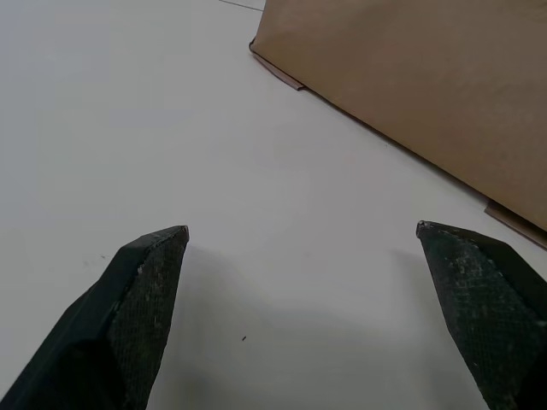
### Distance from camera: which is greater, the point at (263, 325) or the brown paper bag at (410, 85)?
The brown paper bag at (410, 85) is further.

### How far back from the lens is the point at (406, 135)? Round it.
15 cm or so.

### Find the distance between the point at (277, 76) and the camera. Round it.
20 cm or so.

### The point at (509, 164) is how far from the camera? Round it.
Looks like 13 cm.

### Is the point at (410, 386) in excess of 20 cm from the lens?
No.

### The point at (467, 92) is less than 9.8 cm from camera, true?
No.

